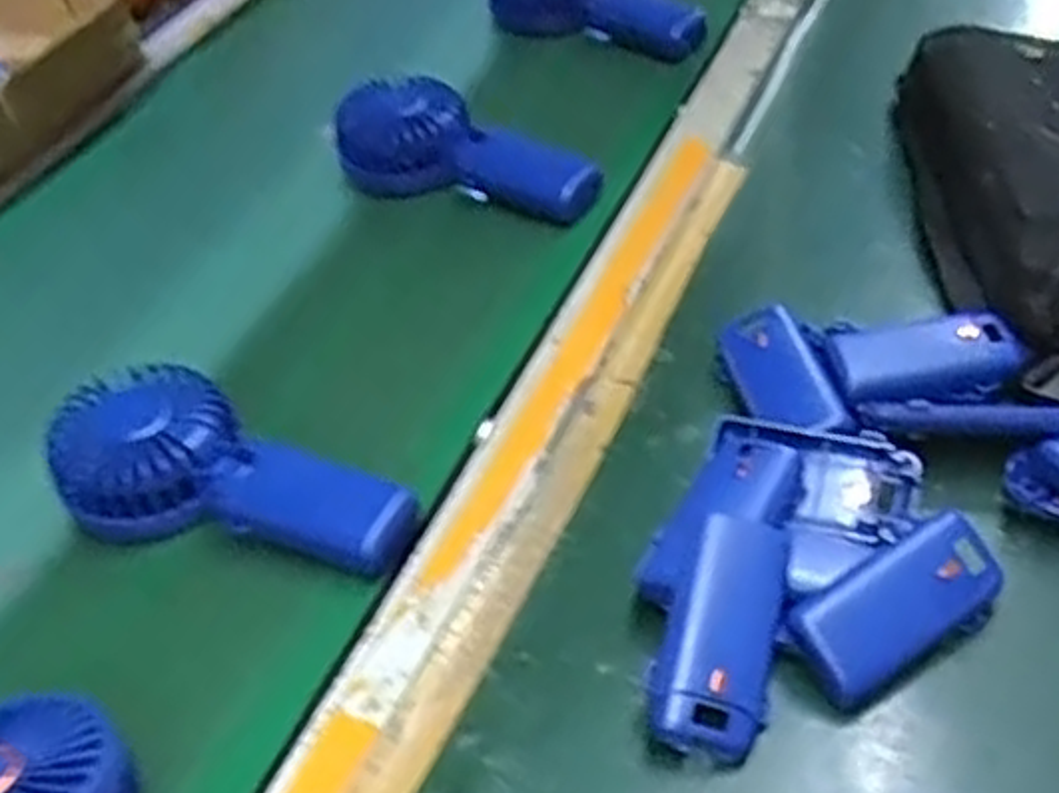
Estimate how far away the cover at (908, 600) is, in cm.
48.2
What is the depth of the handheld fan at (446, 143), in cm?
75.5
